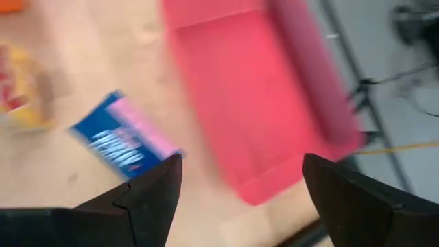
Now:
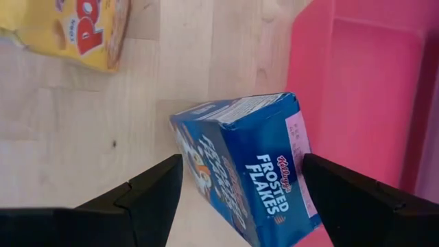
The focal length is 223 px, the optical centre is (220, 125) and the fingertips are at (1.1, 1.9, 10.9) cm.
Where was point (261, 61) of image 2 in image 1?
[156, 77]
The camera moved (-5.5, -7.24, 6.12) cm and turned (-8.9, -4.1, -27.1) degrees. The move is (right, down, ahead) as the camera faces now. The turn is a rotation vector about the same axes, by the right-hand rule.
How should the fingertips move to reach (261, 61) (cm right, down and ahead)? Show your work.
In image 1: (156, 77)
Lens distortion: small
With the camera's turn undone = (156, 77) rotated by (8.9, 4.1, 27.1) degrees = (207, 20)
Disparity in x = 207 - 261 = -54 px
Pixels from centre = 207 - 220 = -13 px
Depth = (focal length × move right - pixels from centre × move ahead) / disparity = (223 × (-5.5) - (-13) × 6.12) / (-54) = (-1226.5 - (-79.56)) / (-54) = -1146.94 / (-54) = 21.2 cm
Right of the camera = (x - centre x) × depth / focal length = (261 - 220) × 21.2 / 223 = 3.9 cm
Down from the camera = (y - centre y) × depth / focal length = (61 - 125) × 21.2 / 223 = -6.1 cm
Offset = (right, down, depth) - fingertips = (3.9, -6.1, 21.2) - (1.1, 1.9, 10.9) = (2.8, -8.0, 10.3) cm
Would closing now pinch that exact spot? no
